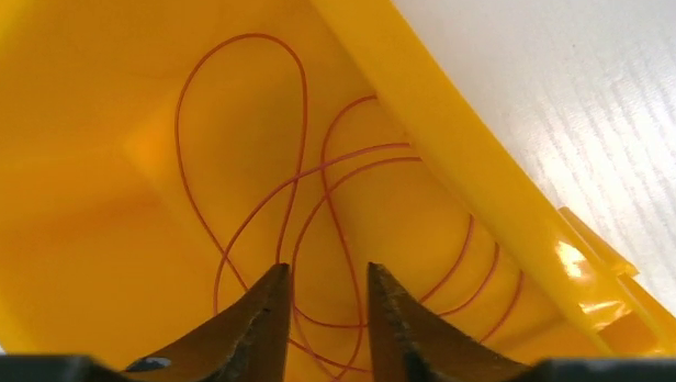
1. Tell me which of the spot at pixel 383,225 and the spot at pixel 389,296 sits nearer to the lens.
The spot at pixel 389,296.
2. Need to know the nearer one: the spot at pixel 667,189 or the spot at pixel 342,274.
The spot at pixel 667,189.
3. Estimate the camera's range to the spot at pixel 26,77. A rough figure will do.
About 12 centimetres.
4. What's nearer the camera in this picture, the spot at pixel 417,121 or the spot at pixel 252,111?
The spot at pixel 417,121.
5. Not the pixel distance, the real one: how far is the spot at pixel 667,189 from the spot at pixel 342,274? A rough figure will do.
About 11 centimetres.
